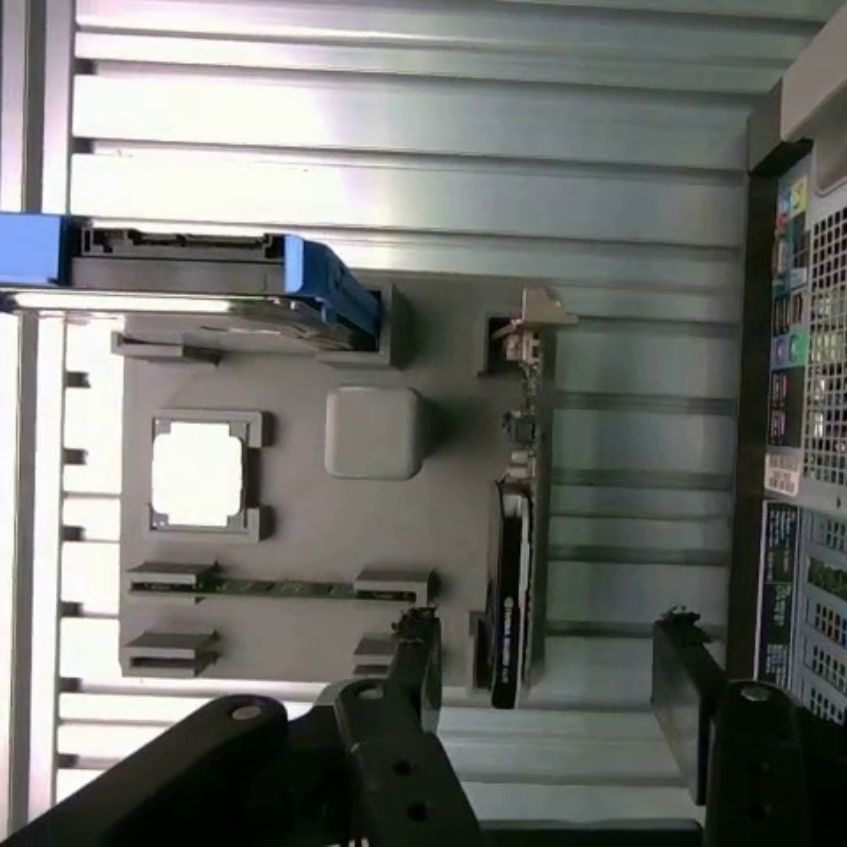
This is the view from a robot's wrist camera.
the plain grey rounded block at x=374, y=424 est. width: 2.9 centimetres.
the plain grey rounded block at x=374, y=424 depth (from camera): 21.3 centimetres.
